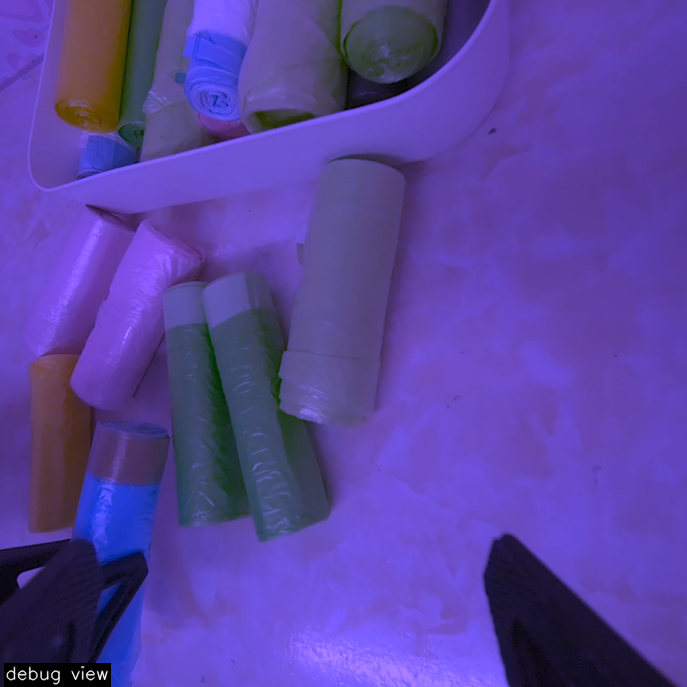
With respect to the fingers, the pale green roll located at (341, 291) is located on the right.
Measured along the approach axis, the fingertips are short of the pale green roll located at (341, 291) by 0.154 meters.
